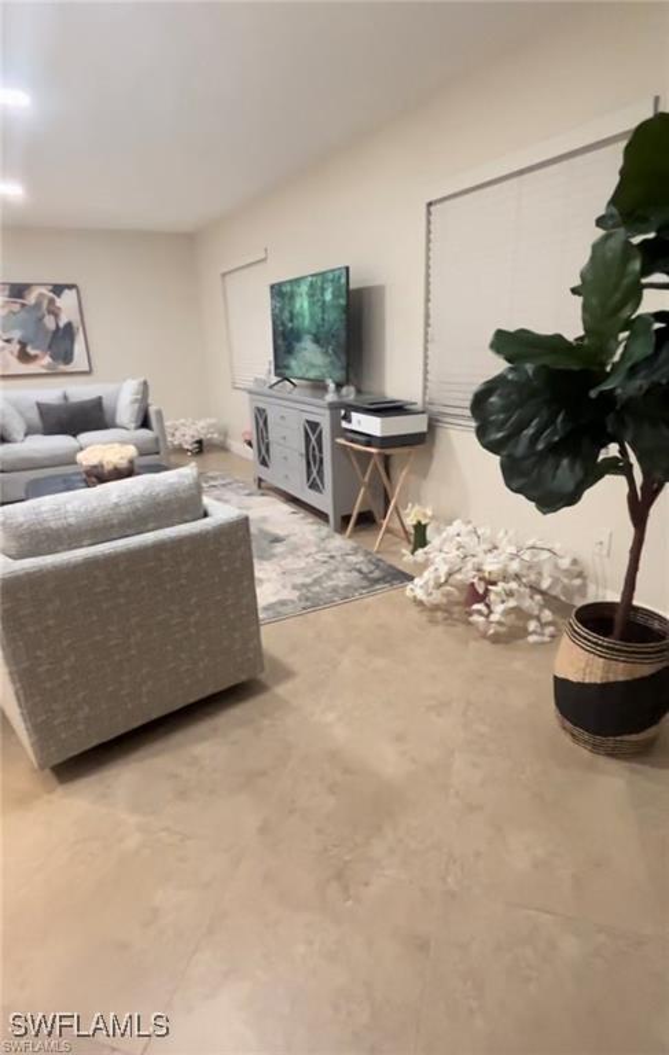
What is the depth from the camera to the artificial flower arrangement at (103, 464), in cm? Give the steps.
Edges: (78, 466), (138, 453)
Physical size parallel to the image plane ≈ 32.7 cm
Size in pixels = √((138 − 78)² + (466 − 453)²) = 61 px
Focal length ≈ 540 px
Depth = focal length × physical size ÷ size in pixels = 540 × 32.7 ÷ 61 = 289.5 cm
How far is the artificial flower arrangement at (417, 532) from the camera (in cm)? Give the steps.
Edges: (413, 504), (422, 549)
Physical size parallel to the image plane ≈ 25.3 cm
Size in pixels = √((422 − 413)² + (549 − 504)²) = 46 px
Depth = focal length × physical size ÷ size in pixels = 540 × 25.3 ÷ 46 = 297.0 cm
